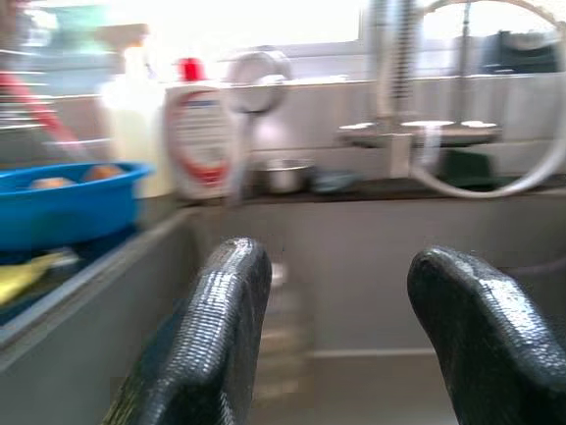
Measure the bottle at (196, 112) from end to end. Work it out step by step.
Actual span ≈ 15.8 cm
Endpoints: (190, 57), (207, 199)
Apparent span = √((207 − 190)² + (199 − 57)²) = 143 px
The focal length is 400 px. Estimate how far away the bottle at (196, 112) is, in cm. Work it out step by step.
Depth = focal length × actual span / apparent span = 400 × 15.8 / 143 = 44.2 cm
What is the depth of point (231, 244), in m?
0.095
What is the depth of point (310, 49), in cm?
54.5
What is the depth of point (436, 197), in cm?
45.1
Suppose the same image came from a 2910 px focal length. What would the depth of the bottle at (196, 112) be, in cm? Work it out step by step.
Depth = focal length × actual span / apparent span = 2910 × 15.8 / 143 = 321.5 cm
